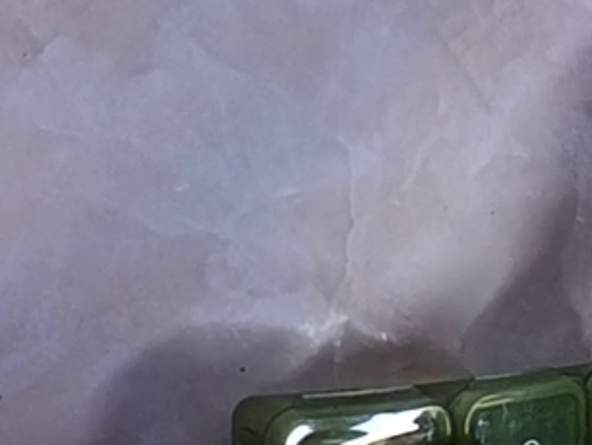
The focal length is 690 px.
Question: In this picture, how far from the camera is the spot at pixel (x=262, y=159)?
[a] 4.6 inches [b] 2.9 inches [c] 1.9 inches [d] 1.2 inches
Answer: a

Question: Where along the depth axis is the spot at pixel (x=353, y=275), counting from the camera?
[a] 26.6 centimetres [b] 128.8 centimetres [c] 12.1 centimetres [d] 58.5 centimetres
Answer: c

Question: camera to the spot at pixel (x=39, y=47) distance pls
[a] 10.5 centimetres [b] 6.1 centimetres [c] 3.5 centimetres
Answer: a

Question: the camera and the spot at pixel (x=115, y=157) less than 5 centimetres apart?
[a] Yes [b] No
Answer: b

